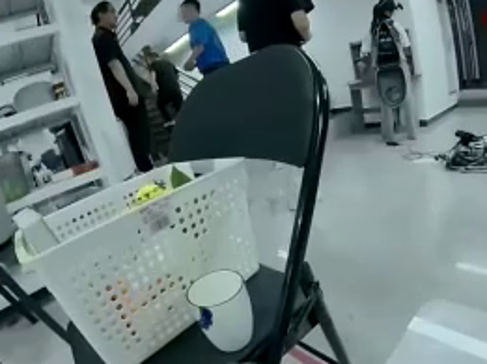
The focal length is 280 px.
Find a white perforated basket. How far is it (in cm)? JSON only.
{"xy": [124, 264], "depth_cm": 33.2}
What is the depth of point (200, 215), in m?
0.40
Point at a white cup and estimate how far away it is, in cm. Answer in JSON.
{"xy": [228, 318], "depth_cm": 33.1}
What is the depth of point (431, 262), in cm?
102.2
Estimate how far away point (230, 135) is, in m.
0.48
